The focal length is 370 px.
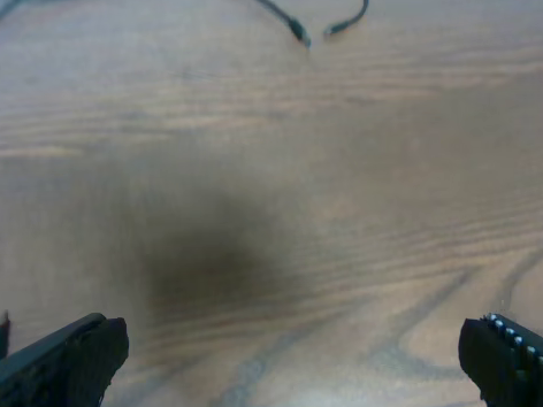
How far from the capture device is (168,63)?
37.2 cm

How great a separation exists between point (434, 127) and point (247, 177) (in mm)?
190

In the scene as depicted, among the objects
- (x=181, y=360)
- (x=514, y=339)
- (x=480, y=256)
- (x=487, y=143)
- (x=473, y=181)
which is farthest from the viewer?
(x=487, y=143)

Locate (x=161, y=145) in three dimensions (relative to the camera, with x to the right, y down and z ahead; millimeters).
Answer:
(-93, -50, 326)

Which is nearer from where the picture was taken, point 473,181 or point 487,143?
point 473,181

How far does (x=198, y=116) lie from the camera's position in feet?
1.124

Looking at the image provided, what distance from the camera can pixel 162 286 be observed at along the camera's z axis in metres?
0.269

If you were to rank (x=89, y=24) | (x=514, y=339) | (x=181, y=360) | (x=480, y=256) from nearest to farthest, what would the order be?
(x=514, y=339) < (x=181, y=360) < (x=480, y=256) < (x=89, y=24)

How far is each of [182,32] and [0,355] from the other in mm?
322

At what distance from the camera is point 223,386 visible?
24.1 cm

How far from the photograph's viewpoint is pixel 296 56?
1.270 feet

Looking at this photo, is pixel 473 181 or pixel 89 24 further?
pixel 89 24

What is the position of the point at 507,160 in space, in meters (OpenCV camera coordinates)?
(0.225, -0.041, 0.340)

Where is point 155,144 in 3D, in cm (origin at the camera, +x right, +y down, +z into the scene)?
(-9.8, -5.1, 32.6)

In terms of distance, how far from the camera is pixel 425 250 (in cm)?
29.2

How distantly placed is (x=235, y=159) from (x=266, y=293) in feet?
0.390

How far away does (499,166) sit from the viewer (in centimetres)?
33.6

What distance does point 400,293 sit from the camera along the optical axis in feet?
0.901

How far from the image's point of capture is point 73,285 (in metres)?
0.266

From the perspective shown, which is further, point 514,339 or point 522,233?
point 522,233

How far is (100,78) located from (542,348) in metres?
0.386

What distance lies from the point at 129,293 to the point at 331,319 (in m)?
0.143

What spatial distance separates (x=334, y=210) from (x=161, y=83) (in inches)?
8.00
